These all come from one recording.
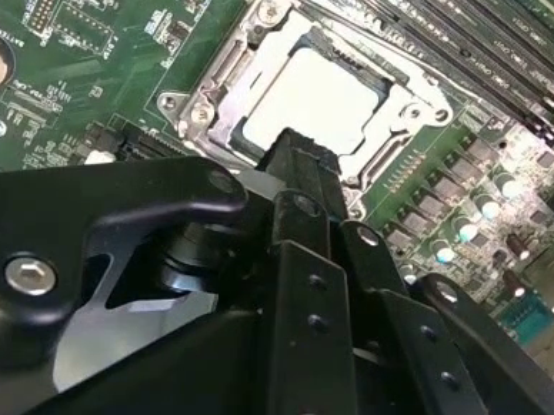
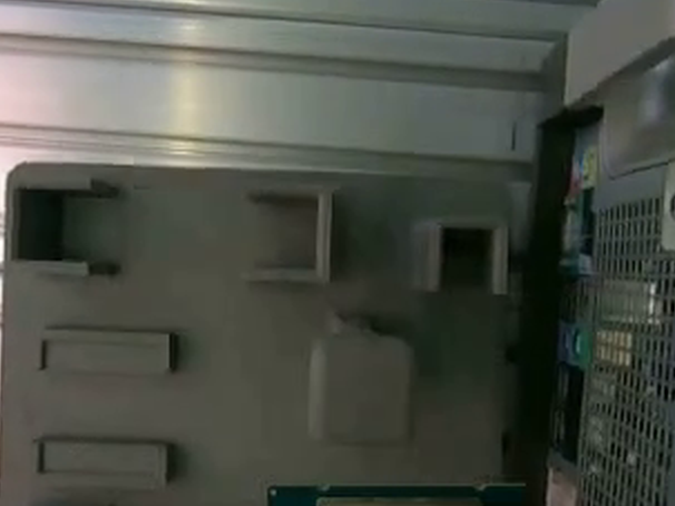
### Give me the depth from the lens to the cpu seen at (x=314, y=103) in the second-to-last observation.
0.219 m

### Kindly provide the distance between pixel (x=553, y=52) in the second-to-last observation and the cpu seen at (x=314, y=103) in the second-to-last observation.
0.095 m

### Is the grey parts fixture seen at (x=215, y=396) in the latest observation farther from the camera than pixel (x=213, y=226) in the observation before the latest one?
yes

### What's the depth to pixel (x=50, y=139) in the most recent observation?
0.386 m

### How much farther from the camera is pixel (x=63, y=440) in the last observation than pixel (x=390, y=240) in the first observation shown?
0.112 m

